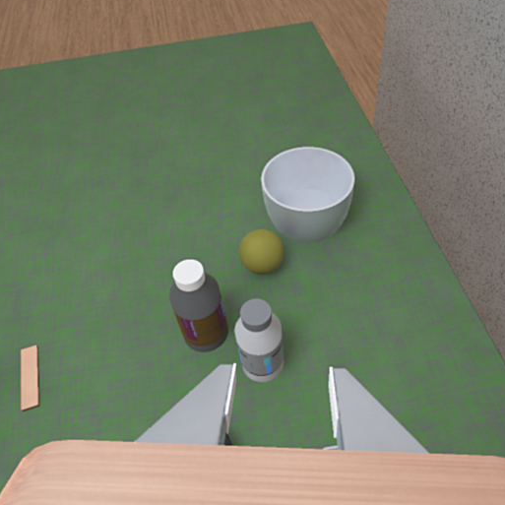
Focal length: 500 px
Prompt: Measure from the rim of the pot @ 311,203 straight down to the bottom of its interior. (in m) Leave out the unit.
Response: 0.069

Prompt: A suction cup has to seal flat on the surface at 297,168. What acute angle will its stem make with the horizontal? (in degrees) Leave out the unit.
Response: 6

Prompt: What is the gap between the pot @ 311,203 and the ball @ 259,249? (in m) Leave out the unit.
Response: 0.019

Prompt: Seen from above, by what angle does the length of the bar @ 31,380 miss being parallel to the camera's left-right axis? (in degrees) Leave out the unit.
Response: 73

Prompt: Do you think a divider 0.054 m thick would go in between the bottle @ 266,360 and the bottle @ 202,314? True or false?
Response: false

